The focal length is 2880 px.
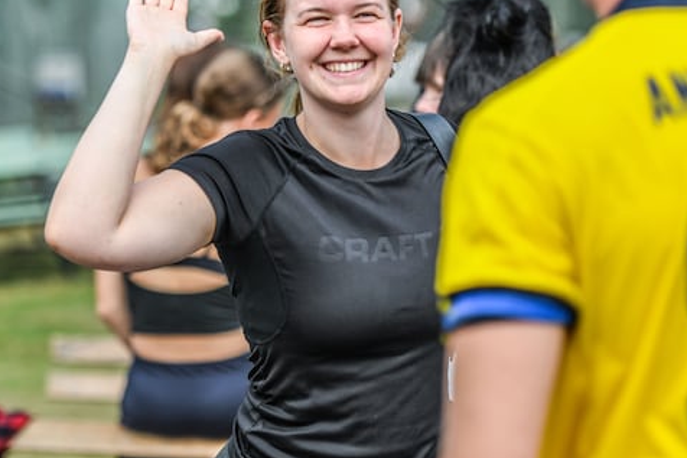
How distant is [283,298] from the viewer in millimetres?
5607

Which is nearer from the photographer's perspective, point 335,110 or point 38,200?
point 335,110

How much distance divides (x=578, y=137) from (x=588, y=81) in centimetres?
12

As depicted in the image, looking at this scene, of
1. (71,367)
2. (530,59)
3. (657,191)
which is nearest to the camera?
(657,191)

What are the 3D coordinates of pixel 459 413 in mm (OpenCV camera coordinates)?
(141, 225, 3505)

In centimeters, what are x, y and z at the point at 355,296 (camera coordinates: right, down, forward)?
(2, 13, 558)

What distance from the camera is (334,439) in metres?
5.72

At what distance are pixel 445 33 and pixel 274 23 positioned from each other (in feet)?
7.87

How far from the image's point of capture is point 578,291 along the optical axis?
349 centimetres

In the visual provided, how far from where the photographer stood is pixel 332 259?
5598mm

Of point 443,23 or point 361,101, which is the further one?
point 443,23

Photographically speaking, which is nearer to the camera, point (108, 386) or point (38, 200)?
point (108, 386)

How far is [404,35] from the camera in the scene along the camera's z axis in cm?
689

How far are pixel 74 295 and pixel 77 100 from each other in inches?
208

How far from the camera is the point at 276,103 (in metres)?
10.2

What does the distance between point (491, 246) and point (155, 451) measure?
698 centimetres

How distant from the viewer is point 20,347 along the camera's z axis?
23220mm

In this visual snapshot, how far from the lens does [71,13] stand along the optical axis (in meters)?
34.8

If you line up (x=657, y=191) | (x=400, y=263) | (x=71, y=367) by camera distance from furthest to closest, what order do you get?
(x=71, y=367), (x=400, y=263), (x=657, y=191)

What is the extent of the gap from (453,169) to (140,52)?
1710 millimetres

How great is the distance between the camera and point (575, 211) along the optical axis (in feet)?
11.4

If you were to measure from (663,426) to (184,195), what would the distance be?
1908 millimetres

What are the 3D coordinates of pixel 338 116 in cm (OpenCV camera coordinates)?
(-1, -23, 592)
